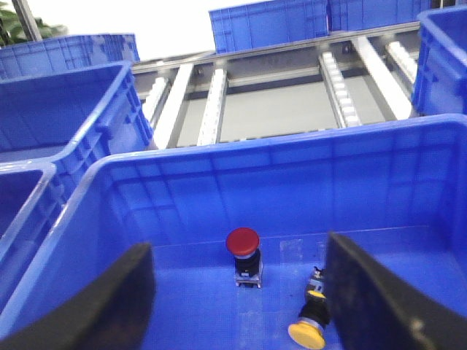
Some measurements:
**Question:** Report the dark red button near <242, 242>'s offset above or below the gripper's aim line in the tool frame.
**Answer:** Down 5.9 in.

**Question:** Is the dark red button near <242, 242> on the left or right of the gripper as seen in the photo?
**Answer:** Right.

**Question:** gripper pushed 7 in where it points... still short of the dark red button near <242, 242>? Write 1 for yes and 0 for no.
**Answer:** 1

